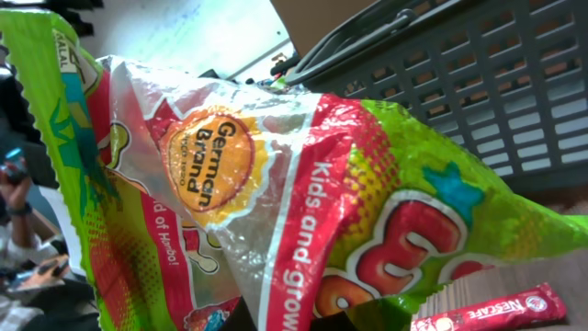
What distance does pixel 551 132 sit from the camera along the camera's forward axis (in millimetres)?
318

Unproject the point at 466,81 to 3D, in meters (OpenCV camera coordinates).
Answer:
(0.188, -0.089, 0.317)

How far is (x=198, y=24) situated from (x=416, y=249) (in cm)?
298.2

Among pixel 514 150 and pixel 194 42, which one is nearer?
pixel 514 150

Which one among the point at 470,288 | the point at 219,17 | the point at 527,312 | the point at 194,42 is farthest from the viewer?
the point at 194,42

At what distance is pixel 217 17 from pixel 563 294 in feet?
9.150

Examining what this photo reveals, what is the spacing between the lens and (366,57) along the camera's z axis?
0.319 meters

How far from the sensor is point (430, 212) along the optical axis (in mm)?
65

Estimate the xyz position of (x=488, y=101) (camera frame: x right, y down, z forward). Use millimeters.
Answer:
(212, -67, 318)

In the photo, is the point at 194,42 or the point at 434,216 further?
the point at 194,42

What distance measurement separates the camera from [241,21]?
2.483 metres

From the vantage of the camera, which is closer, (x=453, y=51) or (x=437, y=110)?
(x=453, y=51)

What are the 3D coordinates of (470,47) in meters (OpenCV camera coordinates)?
(0.173, -0.113, 0.285)

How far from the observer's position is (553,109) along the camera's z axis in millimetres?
304

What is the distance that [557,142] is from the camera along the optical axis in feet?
1.060

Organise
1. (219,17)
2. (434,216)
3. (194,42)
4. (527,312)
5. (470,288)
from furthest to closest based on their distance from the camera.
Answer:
(194,42), (219,17), (470,288), (527,312), (434,216)

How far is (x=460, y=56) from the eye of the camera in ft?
0.963

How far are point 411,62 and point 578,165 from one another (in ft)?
0.746

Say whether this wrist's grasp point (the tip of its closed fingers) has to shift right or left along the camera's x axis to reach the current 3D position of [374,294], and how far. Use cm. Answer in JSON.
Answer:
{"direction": "right", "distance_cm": 2.0}

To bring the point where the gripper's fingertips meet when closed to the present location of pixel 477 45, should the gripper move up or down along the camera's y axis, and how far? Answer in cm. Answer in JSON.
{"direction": "up", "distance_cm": 14.8}

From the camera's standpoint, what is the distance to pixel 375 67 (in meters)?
0.324

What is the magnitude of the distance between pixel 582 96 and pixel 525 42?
0.086 m

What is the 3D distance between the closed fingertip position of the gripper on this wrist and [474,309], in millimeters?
298

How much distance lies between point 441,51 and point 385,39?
0.187 feet

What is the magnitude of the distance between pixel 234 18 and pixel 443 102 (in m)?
2.527

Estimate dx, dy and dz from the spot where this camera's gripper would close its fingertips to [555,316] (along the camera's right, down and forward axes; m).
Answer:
(0.235, 0.100, 0.168)

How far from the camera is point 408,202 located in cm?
6.5
